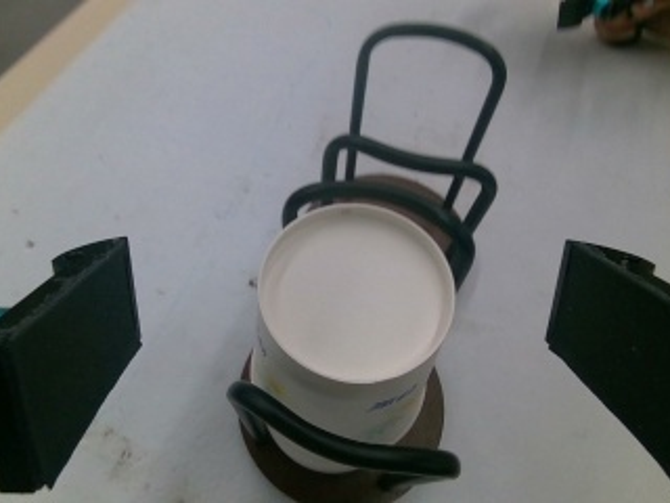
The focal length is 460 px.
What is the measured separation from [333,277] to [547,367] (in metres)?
0.19

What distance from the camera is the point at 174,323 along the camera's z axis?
26.6 centimetres

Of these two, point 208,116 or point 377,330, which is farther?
point 208,116

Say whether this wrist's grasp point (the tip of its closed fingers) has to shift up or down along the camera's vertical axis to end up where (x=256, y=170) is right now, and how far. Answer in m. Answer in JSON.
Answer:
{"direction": "up", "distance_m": 0.067}

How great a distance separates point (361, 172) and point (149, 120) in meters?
0.17

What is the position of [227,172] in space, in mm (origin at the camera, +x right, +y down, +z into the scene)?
(-79, -58, 328)

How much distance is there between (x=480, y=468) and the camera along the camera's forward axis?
0.23m

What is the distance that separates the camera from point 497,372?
0.858ft

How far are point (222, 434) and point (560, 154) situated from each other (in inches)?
12.15

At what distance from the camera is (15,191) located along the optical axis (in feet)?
1.02

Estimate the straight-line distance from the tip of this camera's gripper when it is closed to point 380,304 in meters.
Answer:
0.02

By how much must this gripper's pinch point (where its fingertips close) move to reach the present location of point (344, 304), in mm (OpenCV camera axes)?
(1, 7, 12)

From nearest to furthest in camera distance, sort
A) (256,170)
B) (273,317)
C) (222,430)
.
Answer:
(273,317), (222,430), (256,170)

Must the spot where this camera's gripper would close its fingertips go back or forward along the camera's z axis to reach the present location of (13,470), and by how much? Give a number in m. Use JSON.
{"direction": "back", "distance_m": 0.054}

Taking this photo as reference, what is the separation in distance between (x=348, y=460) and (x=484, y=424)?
151mm

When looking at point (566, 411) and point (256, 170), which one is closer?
point (566, 411)

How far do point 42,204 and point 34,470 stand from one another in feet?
0.99

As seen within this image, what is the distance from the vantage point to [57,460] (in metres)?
0.07

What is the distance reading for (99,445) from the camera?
0.23m

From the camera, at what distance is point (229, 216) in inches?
12.11

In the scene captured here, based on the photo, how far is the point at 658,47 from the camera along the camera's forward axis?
434 millimetres

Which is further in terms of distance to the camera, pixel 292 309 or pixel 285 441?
pixel 285 441

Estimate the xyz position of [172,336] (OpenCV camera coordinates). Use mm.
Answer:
(-96, 50, 262)

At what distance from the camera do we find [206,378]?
251 mm

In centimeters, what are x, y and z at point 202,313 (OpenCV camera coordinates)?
(-8.1, 3.7, 27.0)

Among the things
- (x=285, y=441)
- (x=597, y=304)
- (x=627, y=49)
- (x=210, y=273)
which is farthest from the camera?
(x=627, y=49)

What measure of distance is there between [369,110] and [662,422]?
0.33 meters
